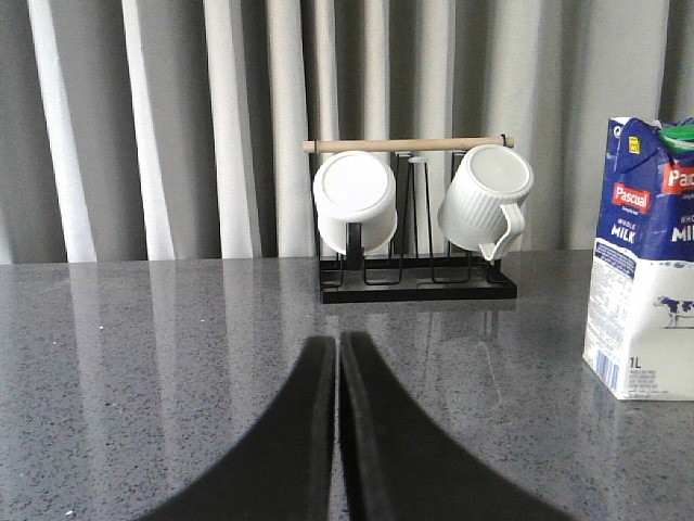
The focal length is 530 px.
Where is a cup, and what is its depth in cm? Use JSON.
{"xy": [480, 217], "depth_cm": 56.3}
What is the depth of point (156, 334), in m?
0.528
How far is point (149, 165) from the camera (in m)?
0.748
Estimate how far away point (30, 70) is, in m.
0.760
